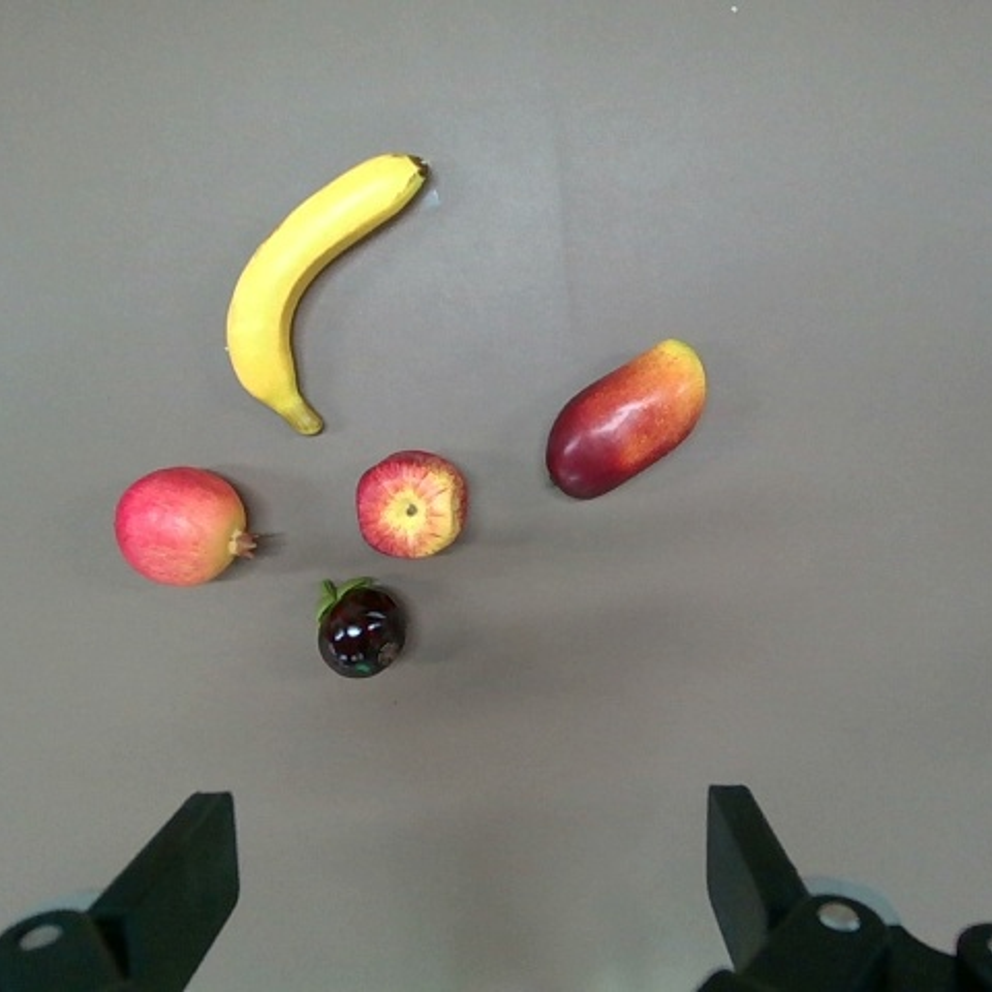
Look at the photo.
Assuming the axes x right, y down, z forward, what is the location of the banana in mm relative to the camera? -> -95, -190, 483
